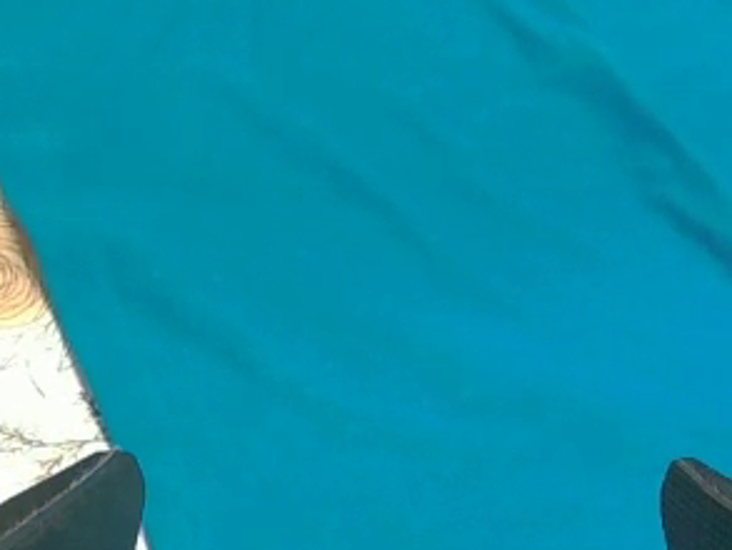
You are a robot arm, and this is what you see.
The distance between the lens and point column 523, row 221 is 0.420 m.
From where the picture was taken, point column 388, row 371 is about 0.365 m away.
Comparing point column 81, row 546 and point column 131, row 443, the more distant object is point column 131, row 443.
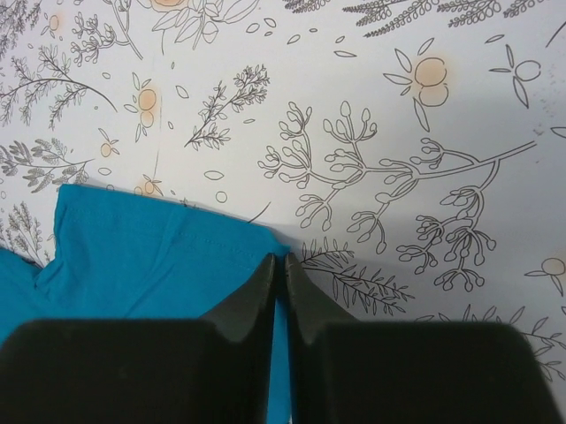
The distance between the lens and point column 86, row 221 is 0.208 m.
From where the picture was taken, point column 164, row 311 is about 0.187 m away.
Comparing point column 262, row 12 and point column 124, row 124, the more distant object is point column 124, row 124.
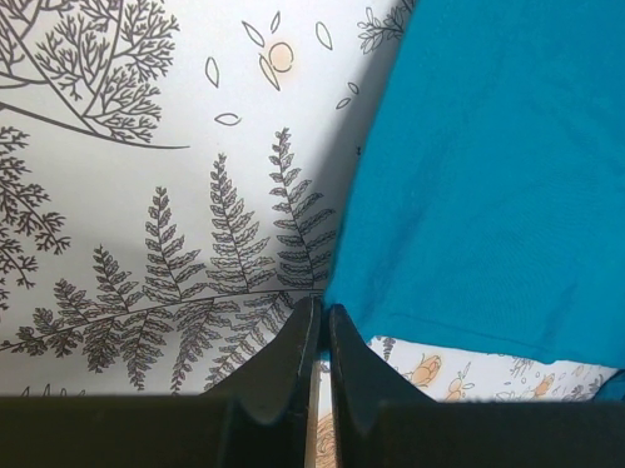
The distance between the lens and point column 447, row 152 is 0.176 m.
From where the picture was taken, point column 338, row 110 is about 0.145 m away.
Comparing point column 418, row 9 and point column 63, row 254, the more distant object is point column 418, row 9.
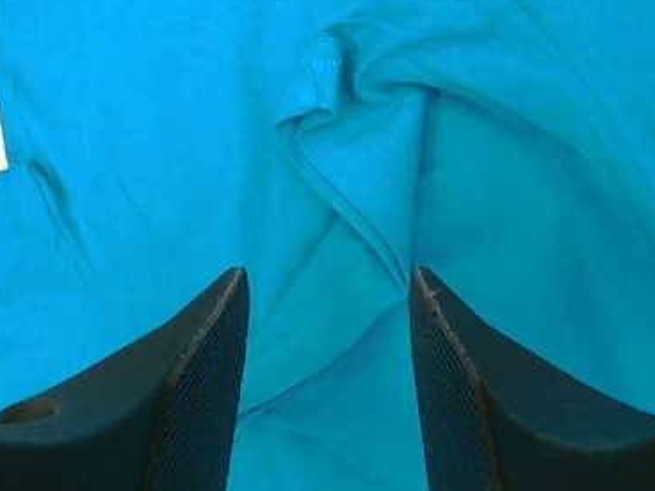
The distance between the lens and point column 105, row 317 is 0.267 m.
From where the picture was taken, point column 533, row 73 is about 0.207 m away.
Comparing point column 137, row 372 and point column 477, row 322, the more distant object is point column 477, row 322.
